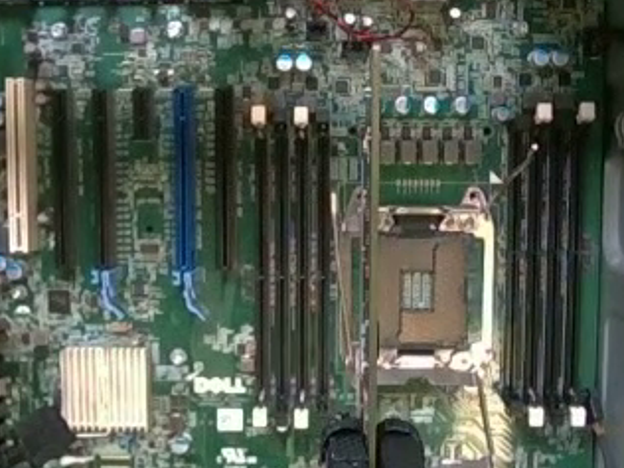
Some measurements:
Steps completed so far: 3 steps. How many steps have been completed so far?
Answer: So far, 3 steps have been completed.
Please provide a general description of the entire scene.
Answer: The photo shows a green Dell motherboard viewed from above, with a processor socket to the right of centre and dark memory slots on either side of it. Expansion slots, including a blue one and a whitish one, are on the left, above a silver finned heat sink. Two dark gripper fingertips are visible at the bottom edge.
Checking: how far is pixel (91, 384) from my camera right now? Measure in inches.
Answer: About 15.5 in
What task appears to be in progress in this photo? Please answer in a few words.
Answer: Computer hardware assembly or repair.
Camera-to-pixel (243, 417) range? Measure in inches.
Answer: About 15.8 in
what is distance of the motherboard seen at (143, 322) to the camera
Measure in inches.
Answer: About 15.7 in
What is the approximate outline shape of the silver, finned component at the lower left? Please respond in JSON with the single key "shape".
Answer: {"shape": "square"}
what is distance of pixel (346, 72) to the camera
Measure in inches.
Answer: About 15.2 in
